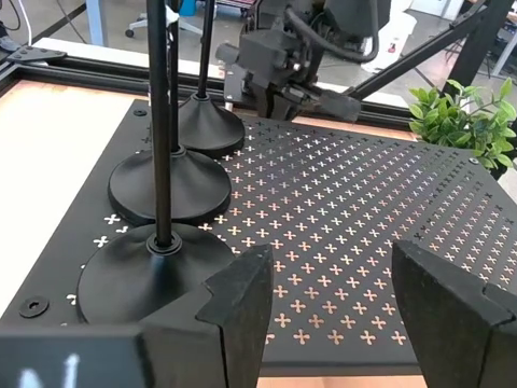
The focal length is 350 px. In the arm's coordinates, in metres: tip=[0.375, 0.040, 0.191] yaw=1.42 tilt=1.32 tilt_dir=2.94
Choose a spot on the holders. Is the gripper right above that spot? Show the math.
Holders: pixel (158, 272)
Going straight down, the gripper lands at: (297, 368)
Error right in the image ≈ -0.062 m
Error up in the image ≈ 0.018 m
Image right, in the arm's axes = (cos(yaw), sin(yaw)) = (cos(1.42), sin(1.42)) = (0.150, 0.989)
Image up, in the arm's axes = (-sin(yaw), cos(yaw)) = (-0.989, 0.150)
Move = error right × image right + error up × image up = -0.062 × (0.150, 0.989) + 0.018 × (-0.989, 0.150) = (-0.027, -0.059) m
New position = tip + move = (0.375, 0.040) + (-0.027, -0.059) = (0.348, -0.019) m
Length of the move = √((-0.027)² + (-0.059)²) = 0.065 m
Lined up (within 0.02 m)? 0.065 ≥ 0.02, so no
